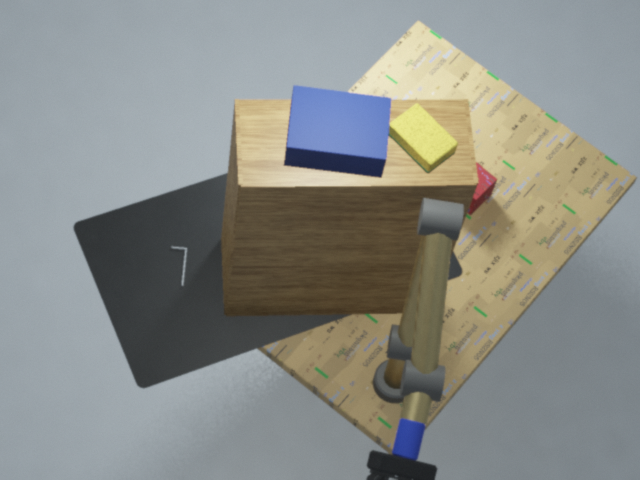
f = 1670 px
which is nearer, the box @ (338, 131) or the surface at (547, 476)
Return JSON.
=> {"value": "box @ (338, 131)"}
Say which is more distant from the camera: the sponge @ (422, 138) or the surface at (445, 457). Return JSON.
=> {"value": "surface at (445, 457)"}
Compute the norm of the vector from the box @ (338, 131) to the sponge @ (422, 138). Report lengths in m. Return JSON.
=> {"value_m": 0.15}
